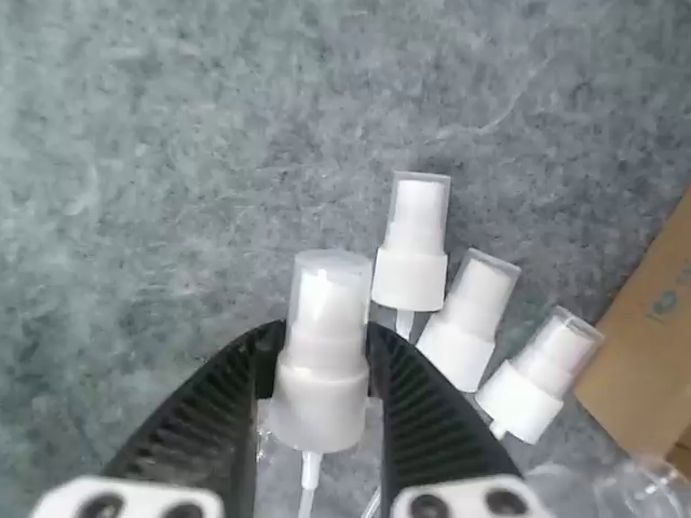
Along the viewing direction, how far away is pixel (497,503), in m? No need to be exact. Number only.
0.08
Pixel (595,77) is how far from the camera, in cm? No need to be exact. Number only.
16
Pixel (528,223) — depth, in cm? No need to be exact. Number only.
17
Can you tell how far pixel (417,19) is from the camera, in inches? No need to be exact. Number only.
6
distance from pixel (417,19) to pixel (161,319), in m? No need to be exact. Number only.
0.14
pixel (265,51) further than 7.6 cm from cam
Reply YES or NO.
YES
